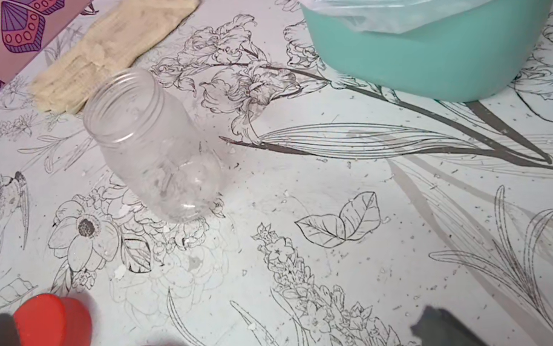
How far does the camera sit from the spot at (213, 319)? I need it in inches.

approx. 12.9 in

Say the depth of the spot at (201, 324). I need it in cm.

approx. 32.7 cm

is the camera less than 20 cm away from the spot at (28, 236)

no

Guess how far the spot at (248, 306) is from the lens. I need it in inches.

approx. 12.8 in

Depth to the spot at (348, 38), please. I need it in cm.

approx. 34.1 cm

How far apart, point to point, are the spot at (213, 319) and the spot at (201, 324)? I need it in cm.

approx. 1.0 cm

